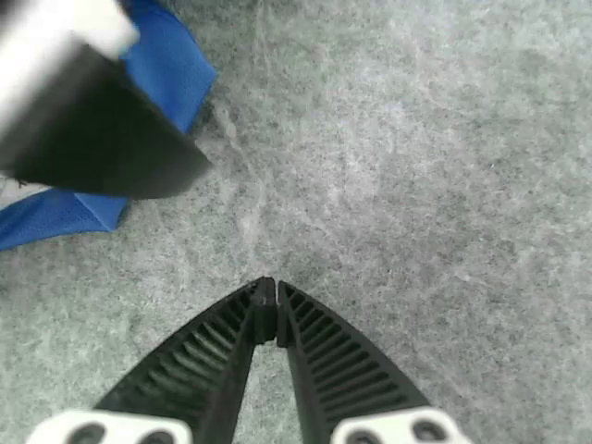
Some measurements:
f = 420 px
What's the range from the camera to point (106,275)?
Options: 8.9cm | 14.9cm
14.9cm

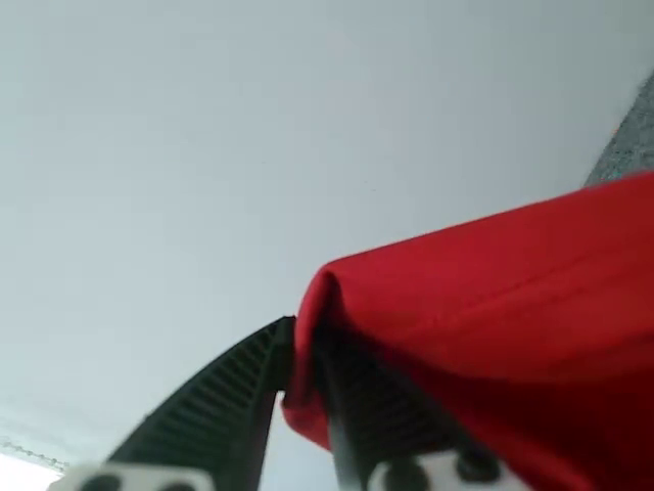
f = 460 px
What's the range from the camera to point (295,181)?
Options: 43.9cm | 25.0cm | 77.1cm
43.9cm

